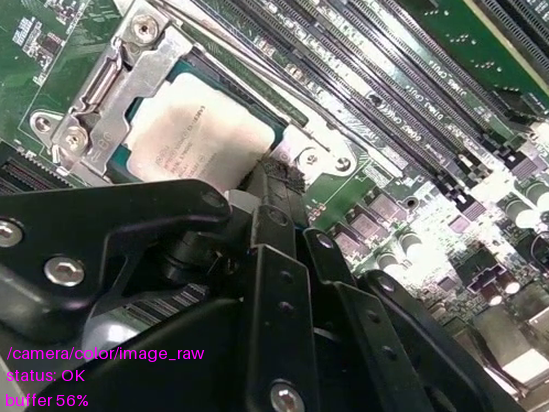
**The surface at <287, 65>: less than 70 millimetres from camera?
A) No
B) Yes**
A)

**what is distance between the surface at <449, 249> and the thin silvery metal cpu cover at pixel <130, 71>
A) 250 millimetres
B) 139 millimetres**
B)

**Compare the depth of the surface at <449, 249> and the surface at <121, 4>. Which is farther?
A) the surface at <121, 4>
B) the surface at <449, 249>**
B)

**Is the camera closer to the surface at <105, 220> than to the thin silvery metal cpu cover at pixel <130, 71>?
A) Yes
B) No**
A)

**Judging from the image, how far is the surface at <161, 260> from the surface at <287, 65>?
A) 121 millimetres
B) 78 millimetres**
B)

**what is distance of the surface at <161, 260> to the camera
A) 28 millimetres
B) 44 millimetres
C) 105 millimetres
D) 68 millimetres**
C)

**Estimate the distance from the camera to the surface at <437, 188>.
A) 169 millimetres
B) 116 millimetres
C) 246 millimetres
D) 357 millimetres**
A)

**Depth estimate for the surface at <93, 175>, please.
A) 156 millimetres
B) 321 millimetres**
A)

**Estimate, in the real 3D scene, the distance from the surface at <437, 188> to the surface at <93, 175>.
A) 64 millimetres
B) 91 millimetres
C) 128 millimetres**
C)

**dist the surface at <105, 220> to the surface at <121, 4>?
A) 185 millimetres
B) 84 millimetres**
B)

